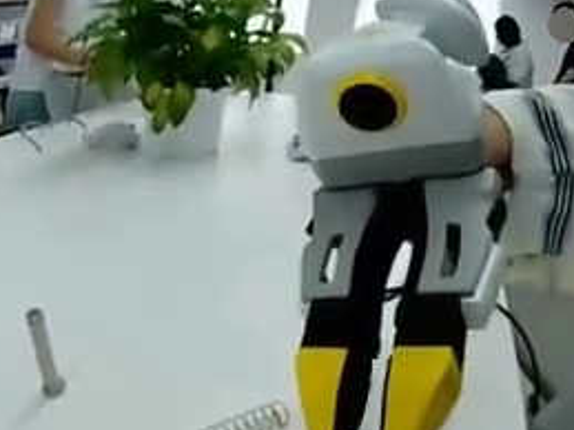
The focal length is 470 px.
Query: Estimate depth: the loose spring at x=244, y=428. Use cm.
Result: 24.5 centimeters.
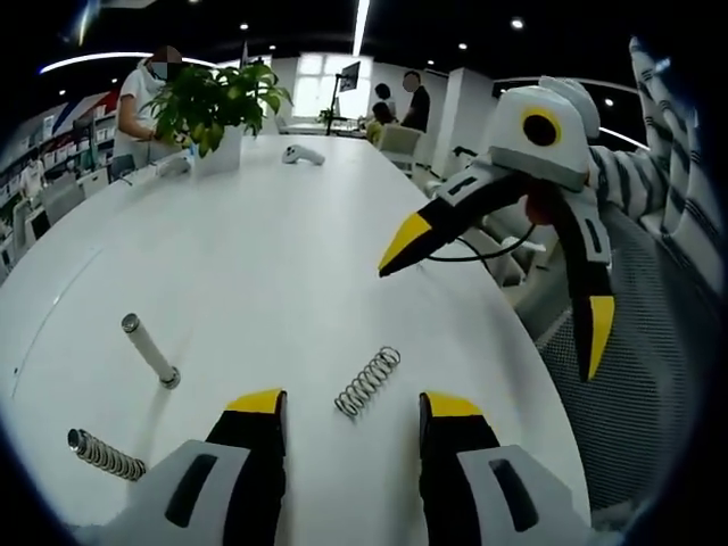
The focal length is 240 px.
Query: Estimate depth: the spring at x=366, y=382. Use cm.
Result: 14.5 centimeters.
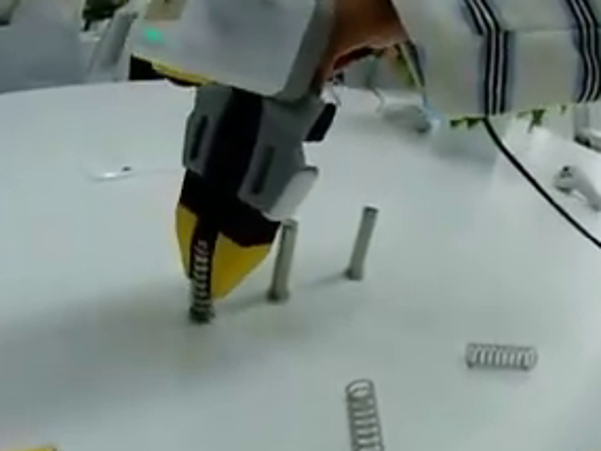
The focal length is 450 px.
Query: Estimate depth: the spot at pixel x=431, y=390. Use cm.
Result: 24.9 centimeters.
